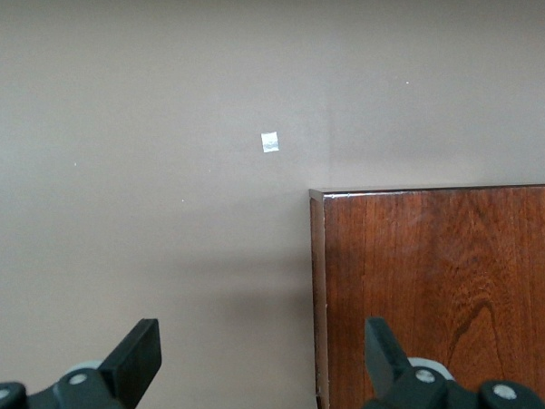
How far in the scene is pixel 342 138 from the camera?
547mm

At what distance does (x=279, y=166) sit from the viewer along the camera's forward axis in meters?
0.552

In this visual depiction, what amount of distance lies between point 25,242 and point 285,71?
506mm

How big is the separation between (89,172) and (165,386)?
0.374 m

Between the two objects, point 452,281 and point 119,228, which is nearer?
point 452,281

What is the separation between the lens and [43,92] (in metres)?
0.558

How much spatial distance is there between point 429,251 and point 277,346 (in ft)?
1.071

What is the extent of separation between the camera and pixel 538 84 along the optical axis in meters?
0.532

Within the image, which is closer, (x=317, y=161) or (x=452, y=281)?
(x=452, y=281)

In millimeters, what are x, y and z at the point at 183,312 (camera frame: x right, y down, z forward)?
(-145, 176, 571)

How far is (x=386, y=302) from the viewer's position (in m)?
0.347

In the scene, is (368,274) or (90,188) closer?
(368,274)

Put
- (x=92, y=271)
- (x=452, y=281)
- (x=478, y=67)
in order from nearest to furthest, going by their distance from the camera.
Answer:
(x=452, y=281), (x=478, y=67), (x=92, y=271)

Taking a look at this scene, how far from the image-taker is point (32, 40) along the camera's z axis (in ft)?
1.815

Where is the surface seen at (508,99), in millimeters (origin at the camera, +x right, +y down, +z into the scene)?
(361, -161, 535)

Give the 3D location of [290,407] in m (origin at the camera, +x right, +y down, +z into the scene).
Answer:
(0.030, 0.335, 0.574)

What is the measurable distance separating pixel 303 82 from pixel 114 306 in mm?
472

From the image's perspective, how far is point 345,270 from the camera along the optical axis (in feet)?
1.133

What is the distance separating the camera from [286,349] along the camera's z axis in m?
0.568

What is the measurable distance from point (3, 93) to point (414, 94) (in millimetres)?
652

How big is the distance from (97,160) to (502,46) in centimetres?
65.3

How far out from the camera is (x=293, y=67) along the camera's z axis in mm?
542

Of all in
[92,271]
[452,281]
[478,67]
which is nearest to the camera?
[452,281]
